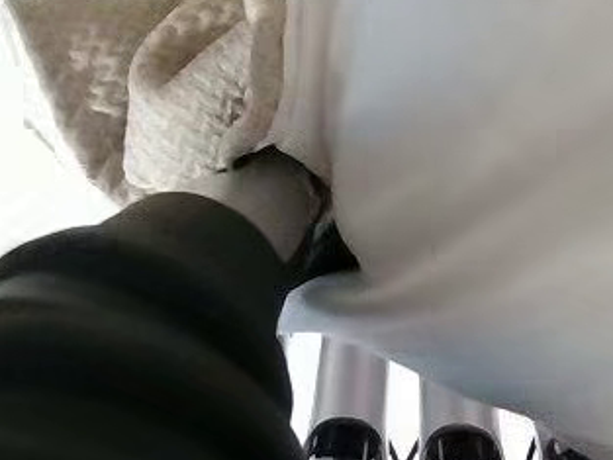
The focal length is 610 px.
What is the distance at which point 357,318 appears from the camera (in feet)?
0.39

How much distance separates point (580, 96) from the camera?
110 millimetres

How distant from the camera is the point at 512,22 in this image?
0.11m

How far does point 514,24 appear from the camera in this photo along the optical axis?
0.370 feet

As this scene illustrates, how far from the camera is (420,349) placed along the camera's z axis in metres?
0.12

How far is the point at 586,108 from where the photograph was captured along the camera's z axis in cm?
11.0

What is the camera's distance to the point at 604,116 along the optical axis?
0.361 ft
